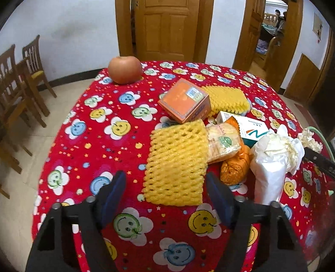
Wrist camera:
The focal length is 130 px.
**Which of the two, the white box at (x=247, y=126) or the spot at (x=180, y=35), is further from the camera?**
spot at (x=180, y=35)

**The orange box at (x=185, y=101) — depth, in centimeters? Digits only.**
14.0

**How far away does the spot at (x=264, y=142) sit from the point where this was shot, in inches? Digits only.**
4.4

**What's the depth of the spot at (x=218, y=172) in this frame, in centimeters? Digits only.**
14.4

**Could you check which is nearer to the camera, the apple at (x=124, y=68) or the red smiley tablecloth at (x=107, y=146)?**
red smiley tablecloth

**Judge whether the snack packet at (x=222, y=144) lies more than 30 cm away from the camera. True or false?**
false

